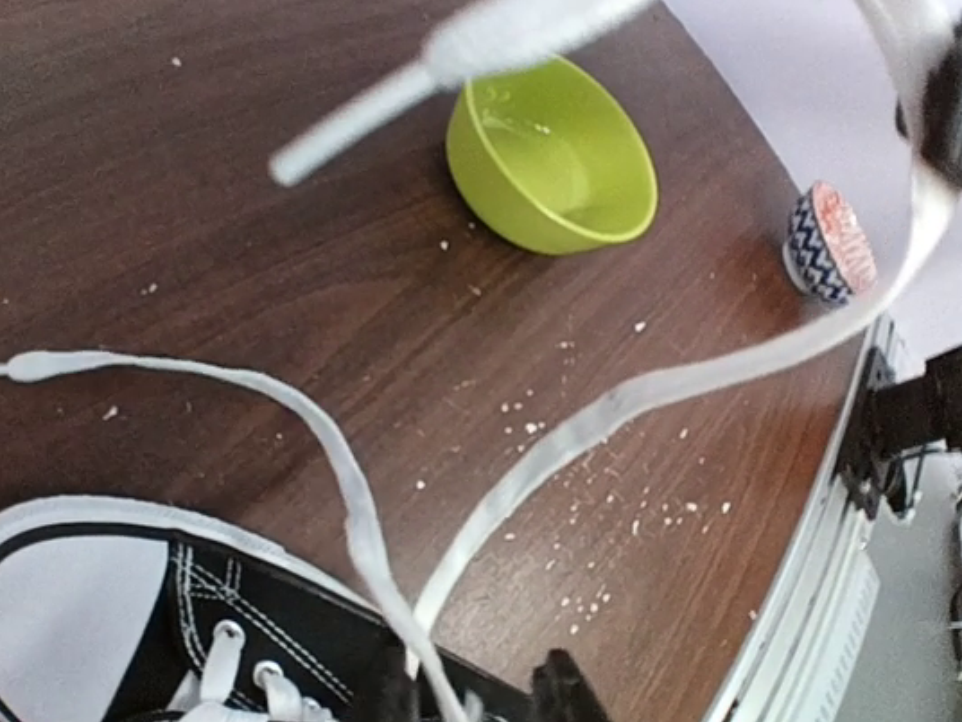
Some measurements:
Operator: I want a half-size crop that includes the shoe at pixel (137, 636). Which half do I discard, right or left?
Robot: right
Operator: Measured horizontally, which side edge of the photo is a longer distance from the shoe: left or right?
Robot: right
